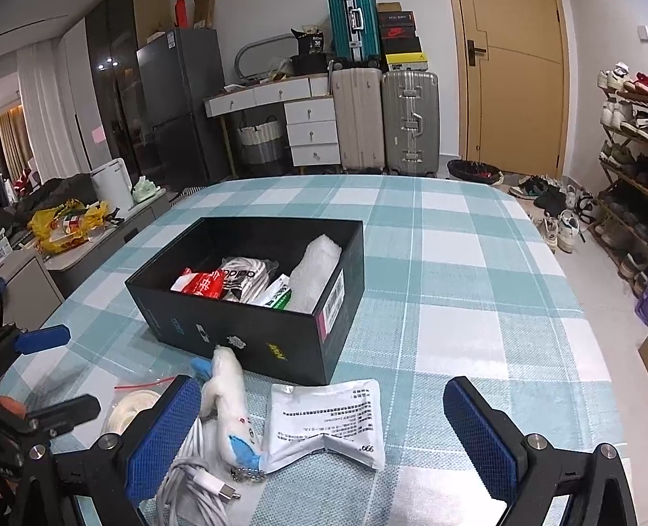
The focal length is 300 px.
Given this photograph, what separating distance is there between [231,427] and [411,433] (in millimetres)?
112

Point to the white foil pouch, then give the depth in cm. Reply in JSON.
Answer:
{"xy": [332, 421], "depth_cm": 16.9}

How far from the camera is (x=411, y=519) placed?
0.112 m

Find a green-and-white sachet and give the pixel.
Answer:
[279,296]

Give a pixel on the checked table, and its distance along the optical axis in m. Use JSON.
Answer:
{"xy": [477, 262], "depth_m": 0.306}

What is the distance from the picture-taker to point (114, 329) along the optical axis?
0.890ft

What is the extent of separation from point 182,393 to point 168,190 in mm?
2810

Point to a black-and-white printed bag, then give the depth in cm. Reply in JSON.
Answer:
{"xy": [246, 276], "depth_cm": 27.4}

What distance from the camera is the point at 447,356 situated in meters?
0.208

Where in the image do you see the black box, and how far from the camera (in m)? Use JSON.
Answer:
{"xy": [260, 344], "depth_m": 0.187}

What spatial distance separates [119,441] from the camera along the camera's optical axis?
5.6 centimetres

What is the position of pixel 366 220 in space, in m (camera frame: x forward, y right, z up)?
(0.413, 0.059, 0.060)

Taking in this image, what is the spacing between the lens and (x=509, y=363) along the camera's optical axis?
0.191 meters

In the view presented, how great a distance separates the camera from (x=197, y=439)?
0.530ft

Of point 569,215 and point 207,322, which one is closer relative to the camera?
point 207,322

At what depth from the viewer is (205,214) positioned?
51.4 centimetres

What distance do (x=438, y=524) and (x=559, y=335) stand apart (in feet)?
0.651

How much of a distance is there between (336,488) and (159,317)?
0.629ft

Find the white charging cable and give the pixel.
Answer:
(192, 507)

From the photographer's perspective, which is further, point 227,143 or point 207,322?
point 227,143

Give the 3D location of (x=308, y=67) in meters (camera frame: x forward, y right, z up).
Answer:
(1.652, -0.099, 1.313)

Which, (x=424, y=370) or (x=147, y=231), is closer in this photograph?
(x=424, y=370)

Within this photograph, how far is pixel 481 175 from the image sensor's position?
3.691 ft
